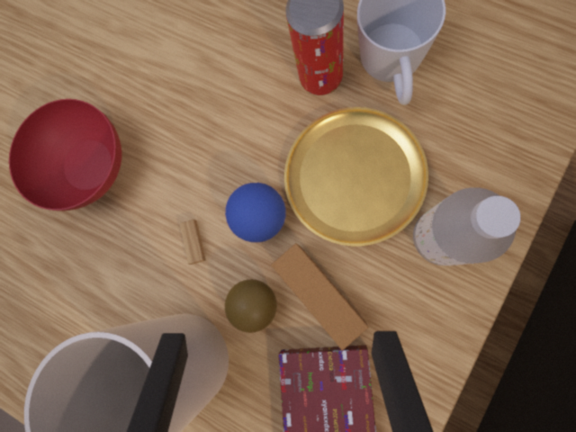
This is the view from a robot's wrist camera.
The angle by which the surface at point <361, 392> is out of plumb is 90°.
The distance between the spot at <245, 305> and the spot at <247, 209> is 3.9 in.
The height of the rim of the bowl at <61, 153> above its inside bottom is 2.0 in.
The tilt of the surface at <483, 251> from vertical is 30°.
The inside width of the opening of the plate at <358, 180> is 6.2 in.
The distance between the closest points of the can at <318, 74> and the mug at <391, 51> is 0.7 in.
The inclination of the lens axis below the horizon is 79°.
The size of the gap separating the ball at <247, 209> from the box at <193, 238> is 1.8 in.
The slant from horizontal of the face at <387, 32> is 0°.
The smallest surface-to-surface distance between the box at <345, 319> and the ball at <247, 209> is 0.9 in.
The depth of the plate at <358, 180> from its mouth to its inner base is 0.4 in.
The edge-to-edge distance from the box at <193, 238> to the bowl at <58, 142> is 3.5 in.
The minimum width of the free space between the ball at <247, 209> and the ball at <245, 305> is 1.6 in.
